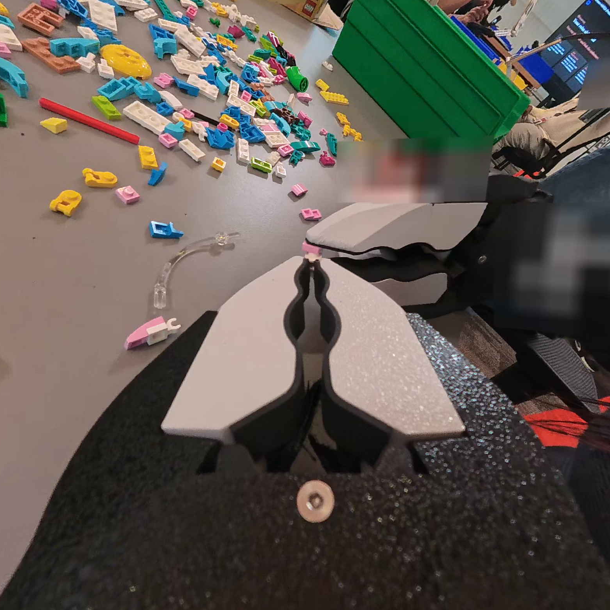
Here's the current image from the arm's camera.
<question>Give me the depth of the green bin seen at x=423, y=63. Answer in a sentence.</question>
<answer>The green bin seen at x=423, y=63 sits about 41.0 centimetres away.</answer>
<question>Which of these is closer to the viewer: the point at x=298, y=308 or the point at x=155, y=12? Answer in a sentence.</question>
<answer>Pretty sure it's the point at x=298, y=308.</answer>
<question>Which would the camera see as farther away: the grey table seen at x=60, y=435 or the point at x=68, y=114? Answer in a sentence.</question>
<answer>The point at x=68, y=114 sits farther back.</answer>
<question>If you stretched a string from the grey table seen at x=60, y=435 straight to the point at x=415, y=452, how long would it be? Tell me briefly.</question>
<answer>About 11.6 centimetres, straight-line.</answer>
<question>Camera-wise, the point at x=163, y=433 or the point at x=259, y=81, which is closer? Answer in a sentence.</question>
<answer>I'd say the point at x=163, y=433.</answer>
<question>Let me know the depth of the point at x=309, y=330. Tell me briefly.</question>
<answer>Depth: 18.9 centimetres.</answer>
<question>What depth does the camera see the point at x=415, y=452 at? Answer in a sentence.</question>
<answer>I'd say 6.2 centimetres.</answer>
